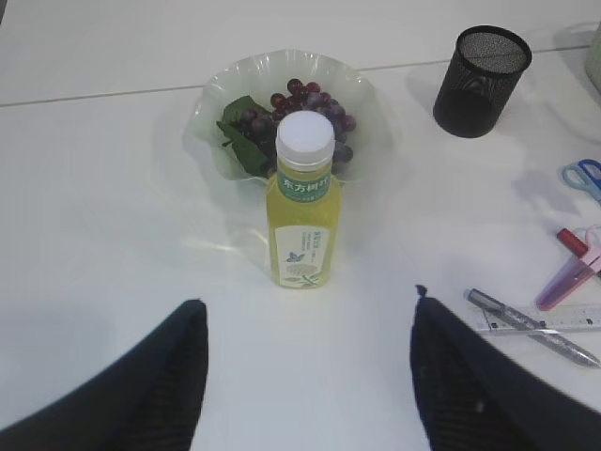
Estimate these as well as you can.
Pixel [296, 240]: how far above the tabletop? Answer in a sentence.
Measured up from the tabletop, pixel [296, 240] is at 4.1 inches.
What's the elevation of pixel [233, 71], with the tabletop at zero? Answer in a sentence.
Pixel [233, 71] is 2.0 inches above the tabletop.
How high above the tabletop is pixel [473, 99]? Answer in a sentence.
Relative to the tabletop, the height of pixel [473, 99] is 2.3 inches.
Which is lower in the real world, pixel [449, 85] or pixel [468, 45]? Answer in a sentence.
The one that's lower is pixel [449, 85].
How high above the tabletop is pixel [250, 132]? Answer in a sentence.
Relative to the tabletop, the height of pixel [250, 132] is 2.1 inches.
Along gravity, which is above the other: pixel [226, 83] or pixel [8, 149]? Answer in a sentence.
Of pixel [226, 83] and pixel [8, 149], pixel [226, 83] is higher.
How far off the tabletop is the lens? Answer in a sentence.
The camera is 17.2 inches above the tabletop.
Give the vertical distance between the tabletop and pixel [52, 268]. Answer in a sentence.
Pixel [52, 268] is 0.0 inches above the tabletop.
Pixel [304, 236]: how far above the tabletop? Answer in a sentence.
Measured up from the tabletop, pixel [304, 236] is at 4.4 inches.
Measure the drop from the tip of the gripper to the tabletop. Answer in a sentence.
The fingertips are 12.5 inches off the tabletop.
